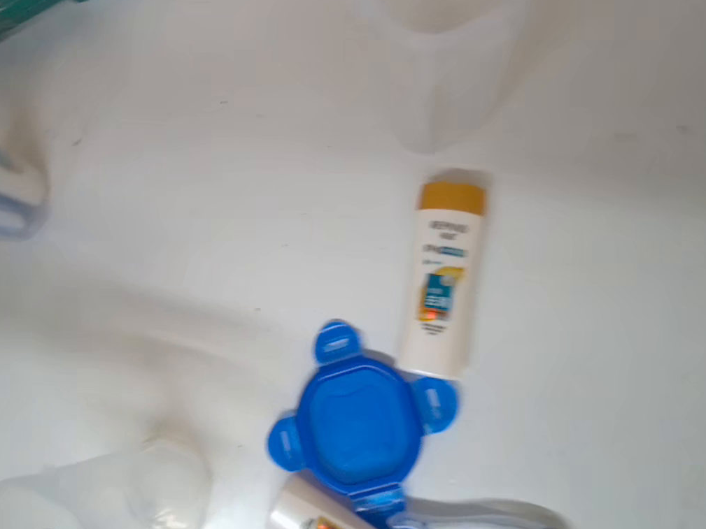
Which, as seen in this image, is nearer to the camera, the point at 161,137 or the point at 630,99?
the point at 630,99

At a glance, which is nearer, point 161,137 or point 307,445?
point 307,445

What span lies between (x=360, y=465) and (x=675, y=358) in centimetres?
20.3

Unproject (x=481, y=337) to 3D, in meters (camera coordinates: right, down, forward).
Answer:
(0.083, 0.046, 0.326)

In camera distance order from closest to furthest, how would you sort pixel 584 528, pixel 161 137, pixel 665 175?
1. pixel 584 528
2. pixel 665 175
3. pixel 161 137

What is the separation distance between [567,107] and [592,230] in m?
0.082

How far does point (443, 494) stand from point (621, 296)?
16.3 centimetres

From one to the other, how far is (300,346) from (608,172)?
9.11 inches

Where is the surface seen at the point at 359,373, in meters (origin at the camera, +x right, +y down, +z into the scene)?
(0.003, 0.070, 0.322)

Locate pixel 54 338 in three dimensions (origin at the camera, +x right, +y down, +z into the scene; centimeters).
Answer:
(-24.5, 5.6, 35.1)

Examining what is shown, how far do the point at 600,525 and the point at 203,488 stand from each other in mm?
256

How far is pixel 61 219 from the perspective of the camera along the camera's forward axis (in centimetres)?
37.1

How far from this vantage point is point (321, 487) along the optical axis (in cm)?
31.3

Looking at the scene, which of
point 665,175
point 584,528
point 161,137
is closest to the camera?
point 584,528

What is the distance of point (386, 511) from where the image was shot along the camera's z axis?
0.307m

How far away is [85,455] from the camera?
1.087 ft

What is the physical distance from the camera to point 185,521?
12.30 inches

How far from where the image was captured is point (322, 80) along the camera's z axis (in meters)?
0.371

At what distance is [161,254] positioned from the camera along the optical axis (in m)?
0.357

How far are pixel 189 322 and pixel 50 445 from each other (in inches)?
5.80

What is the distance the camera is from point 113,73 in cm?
39.2

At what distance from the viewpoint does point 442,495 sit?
12.16 inches

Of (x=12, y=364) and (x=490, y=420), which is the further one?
(x=12, y=364)
